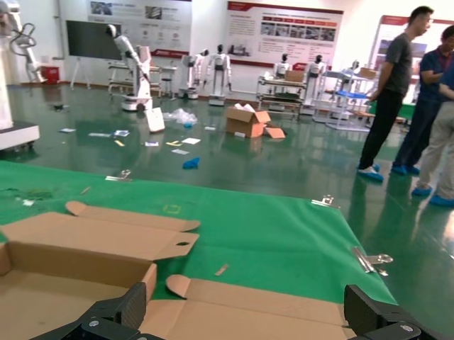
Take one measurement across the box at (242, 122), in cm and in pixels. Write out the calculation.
Physical span: about 59.9 cm
Edge pixels: (227, 120), (264, 125)
Apparent span = sqrt((264 - 227)^2 + (125 - 120)^2) = 37 px
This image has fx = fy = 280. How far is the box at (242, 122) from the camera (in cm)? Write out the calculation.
Depth = focal length * physical span / apparent span = 280 * 59.9 / 37 = 453.3 cm
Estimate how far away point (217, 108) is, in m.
6.09
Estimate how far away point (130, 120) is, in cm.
462.5
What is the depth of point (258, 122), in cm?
434.4
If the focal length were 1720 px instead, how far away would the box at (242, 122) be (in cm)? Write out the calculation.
Depth = focal length * physical span / apparent span = 1720 * 59.9 / 37 = 2784.5 cm
